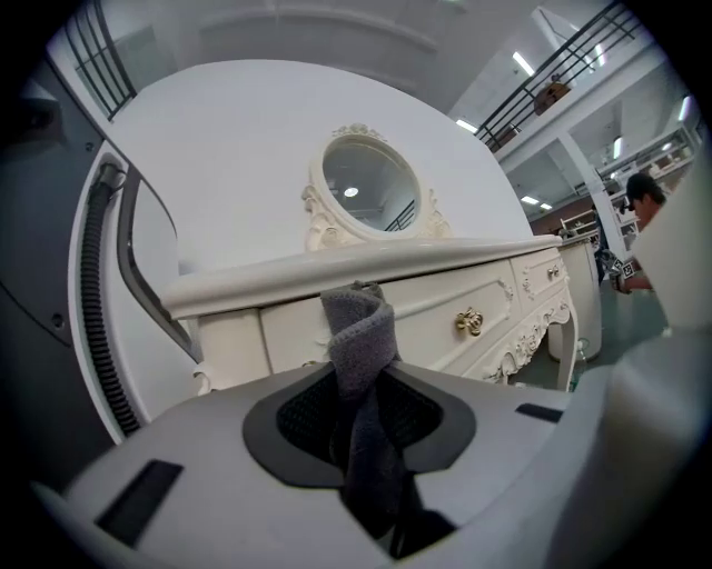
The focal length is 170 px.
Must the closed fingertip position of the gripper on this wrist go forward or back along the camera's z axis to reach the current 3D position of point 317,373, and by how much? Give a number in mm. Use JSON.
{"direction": "back", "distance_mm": 23}

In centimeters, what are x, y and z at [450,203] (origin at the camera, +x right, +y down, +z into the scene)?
(50.4, -41.2, 77.3)

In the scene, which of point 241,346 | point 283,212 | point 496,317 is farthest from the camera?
point 283,212

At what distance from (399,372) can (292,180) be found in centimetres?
71.3

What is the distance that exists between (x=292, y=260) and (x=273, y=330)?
62 mm

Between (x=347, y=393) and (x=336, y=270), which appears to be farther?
(x=336, y=270)

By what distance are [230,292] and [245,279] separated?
1.5 centimetres

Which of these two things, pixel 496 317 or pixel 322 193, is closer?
pixel 496 317

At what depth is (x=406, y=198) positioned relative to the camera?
74.3 cm

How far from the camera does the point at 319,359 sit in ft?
0.396

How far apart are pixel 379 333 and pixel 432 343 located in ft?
0.271

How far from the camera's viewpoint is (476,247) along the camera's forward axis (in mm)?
184

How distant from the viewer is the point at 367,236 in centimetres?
59.7

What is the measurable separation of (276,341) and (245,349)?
1.16 inches

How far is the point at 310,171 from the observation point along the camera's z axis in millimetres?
590

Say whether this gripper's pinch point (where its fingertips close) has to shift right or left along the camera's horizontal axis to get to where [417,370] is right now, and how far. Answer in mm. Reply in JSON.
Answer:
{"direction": "right", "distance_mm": 28}

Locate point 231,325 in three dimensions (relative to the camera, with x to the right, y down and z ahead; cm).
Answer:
(-10.4, 3.7, 12.2)

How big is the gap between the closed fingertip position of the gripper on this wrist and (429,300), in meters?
0.085

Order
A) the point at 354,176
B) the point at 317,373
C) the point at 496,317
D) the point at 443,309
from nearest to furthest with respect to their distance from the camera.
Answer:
the point at 317,373 < the point at 443,309 < the point at 496,317 < the point at 354,176

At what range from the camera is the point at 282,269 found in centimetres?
11.7

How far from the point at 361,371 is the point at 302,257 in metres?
0.089

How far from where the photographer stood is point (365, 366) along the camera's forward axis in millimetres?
92

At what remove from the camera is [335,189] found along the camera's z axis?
0.647 meters

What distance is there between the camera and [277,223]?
1.760ft

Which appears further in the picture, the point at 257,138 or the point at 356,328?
the point at 257,138

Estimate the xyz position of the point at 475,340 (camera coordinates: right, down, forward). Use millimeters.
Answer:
(150, 73, 176)

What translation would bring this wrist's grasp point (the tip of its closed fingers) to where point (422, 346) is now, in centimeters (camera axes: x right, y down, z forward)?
(5.3, 0.6, 3.1)
